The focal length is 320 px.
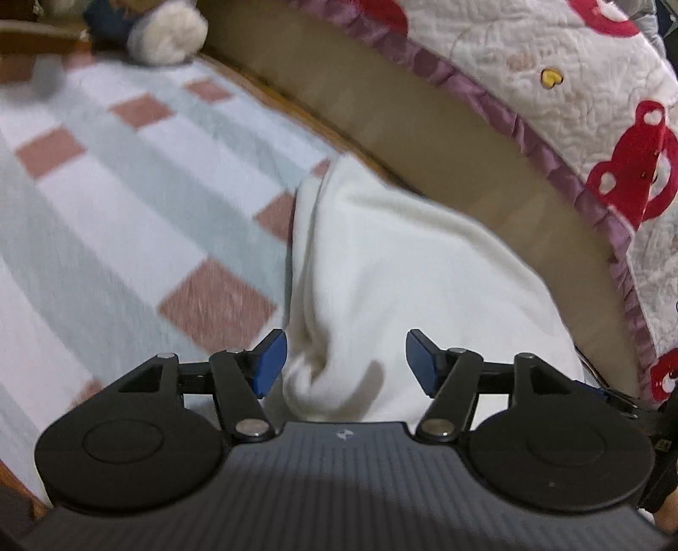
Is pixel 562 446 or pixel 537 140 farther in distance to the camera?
pixel 537 140

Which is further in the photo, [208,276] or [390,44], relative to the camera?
[390,44]

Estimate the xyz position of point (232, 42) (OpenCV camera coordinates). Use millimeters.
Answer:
(-212, -416, 460)

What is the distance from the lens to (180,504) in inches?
1.43

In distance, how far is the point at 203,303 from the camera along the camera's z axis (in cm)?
20.7

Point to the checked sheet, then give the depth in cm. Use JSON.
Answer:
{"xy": [127, 203], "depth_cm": 21.8}

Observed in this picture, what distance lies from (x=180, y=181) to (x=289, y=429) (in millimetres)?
278

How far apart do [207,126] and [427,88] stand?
0.328m

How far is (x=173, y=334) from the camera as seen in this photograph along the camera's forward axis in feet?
0.591

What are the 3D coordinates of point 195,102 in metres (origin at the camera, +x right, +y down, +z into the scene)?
(-0.205, -0.220, 0.359)

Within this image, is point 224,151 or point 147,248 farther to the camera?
point 224,151

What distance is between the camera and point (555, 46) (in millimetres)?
321

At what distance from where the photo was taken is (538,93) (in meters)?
0.367

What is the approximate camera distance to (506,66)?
1.191 feet

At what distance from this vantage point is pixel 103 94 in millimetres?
268

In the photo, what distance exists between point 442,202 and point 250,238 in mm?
365

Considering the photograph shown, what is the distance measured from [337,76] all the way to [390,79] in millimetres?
90

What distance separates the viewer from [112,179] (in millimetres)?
221
